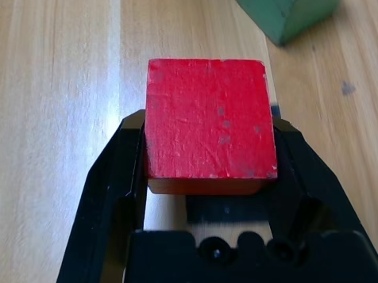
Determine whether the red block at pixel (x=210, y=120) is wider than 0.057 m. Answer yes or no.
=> no
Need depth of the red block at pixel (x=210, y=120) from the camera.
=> around 11.0 cm
